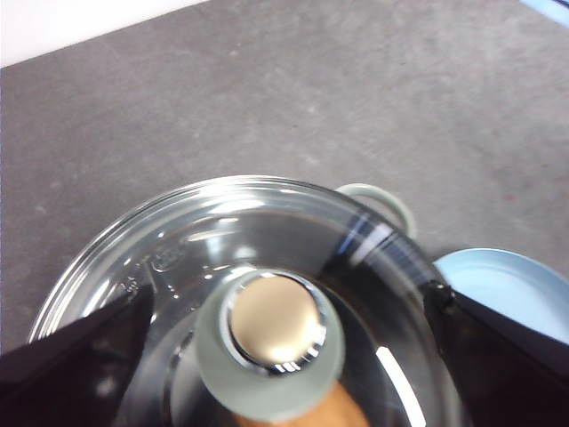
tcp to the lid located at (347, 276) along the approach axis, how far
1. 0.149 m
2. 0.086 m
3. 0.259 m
1
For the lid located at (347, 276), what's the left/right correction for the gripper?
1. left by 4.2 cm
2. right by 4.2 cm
2
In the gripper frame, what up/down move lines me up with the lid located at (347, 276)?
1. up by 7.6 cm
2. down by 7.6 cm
2
